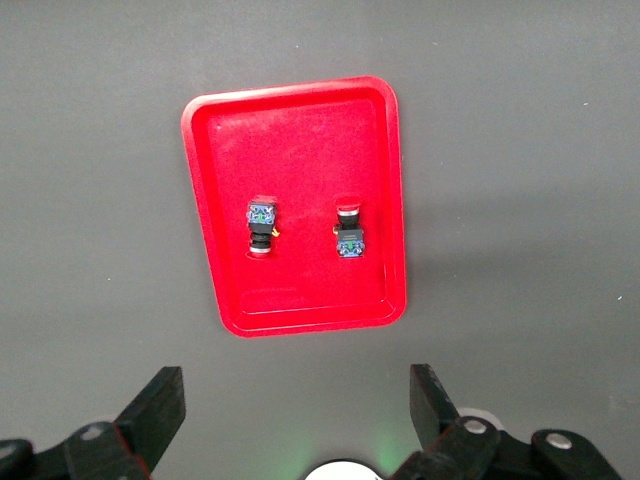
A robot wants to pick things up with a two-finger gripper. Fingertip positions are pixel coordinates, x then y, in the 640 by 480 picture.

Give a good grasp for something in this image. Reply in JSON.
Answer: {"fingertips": [[326, 231], [368, 224]]}

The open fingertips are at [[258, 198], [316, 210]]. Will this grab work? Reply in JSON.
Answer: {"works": false, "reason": "finger_hits_object"}

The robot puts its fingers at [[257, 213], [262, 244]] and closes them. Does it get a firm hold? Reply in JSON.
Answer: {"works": false, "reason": "too_narrow"}

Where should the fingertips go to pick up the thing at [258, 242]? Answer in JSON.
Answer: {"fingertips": [[244, 229], [285, 232]]}

